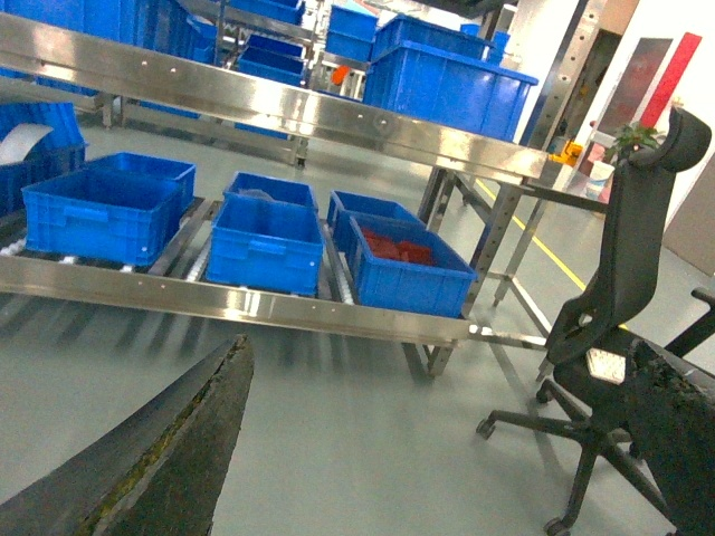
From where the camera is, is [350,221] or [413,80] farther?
[350,221]

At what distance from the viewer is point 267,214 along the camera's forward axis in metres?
1.615

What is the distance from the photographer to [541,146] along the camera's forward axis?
1.242m

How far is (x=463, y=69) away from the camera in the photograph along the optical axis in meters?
1.044

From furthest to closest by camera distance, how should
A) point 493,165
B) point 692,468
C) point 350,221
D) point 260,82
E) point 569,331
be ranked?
point 350,221 > point 569,331 > point 493,165 > point 260,82 > point 692,468

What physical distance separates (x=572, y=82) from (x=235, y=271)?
3.448ft

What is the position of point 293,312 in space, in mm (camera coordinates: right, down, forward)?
(-224, 105, 1323)

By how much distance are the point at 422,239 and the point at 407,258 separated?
0.594 ft

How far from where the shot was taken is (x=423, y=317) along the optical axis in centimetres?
140.5

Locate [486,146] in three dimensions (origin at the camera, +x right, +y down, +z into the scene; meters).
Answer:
(0.296, -0.328, 1.128)

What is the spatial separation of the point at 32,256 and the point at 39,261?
119 millimetres

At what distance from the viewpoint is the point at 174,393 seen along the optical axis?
8.2cm

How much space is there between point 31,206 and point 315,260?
2.469 ft

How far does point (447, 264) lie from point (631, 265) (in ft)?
1.933

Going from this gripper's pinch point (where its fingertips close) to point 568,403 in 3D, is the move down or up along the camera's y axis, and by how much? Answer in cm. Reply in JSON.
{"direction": "down", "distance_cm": 43.7}

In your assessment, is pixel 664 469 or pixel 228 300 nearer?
pixel 664 469

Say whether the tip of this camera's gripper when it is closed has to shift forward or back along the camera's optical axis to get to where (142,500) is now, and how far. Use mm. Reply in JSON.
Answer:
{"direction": "back", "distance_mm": 39}

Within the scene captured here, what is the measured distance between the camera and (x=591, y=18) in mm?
1118

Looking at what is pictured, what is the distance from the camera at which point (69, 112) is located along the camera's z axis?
1.803 m

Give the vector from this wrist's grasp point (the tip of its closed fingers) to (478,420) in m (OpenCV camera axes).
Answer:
(0.385, 0.495, 1.503)

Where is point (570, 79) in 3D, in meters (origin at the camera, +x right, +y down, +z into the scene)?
(0.523, -0.513, 1.159)

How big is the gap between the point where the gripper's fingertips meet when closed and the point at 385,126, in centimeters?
103.0

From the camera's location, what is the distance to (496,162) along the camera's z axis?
1.154 meters

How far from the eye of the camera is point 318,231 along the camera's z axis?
144.1cm

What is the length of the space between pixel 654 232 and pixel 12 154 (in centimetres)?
194.3

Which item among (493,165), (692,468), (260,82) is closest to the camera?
(692,468)

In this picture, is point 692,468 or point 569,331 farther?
point 569,331
